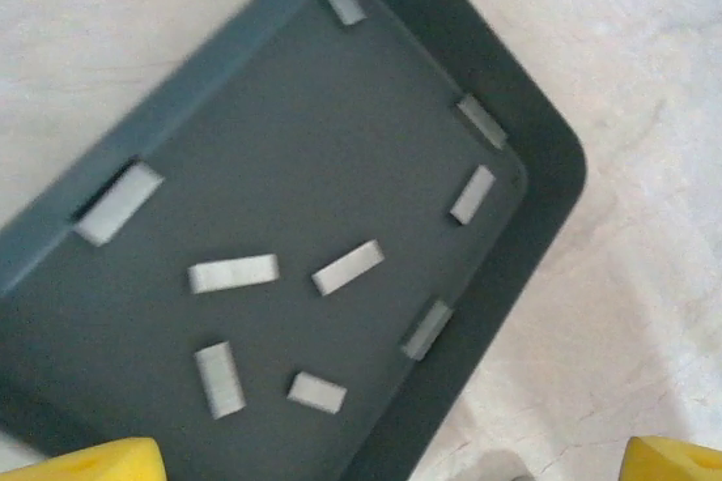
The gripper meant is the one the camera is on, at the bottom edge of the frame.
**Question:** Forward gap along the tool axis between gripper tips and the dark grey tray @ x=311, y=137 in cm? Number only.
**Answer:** 19.6

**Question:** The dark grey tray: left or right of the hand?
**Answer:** left

